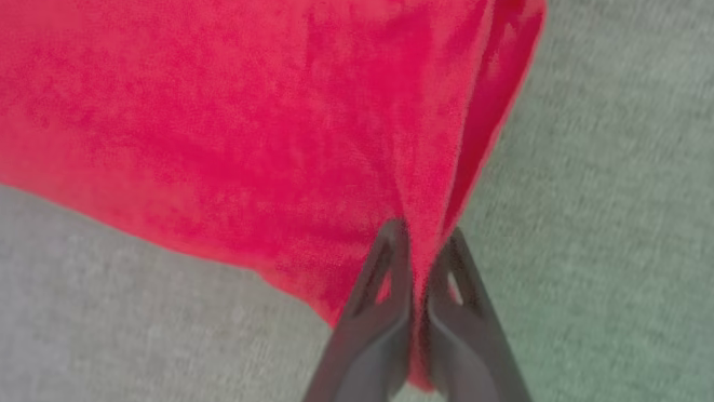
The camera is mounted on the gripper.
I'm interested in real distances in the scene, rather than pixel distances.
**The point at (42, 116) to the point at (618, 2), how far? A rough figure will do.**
My estimate is 13 cm.

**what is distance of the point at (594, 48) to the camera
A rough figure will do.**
Looks like 11 cm.

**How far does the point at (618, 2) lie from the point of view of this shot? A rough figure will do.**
Approximately 10 cm.

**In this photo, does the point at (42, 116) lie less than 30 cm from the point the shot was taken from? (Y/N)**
Y

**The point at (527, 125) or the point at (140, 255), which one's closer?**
That's the point at (527, 125).

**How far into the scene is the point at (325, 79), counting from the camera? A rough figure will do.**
Approximately 11 cm.

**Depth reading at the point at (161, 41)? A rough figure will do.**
It's roughly 12 cm from the lens.

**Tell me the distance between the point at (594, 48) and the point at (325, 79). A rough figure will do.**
They're about 6 cm apart.

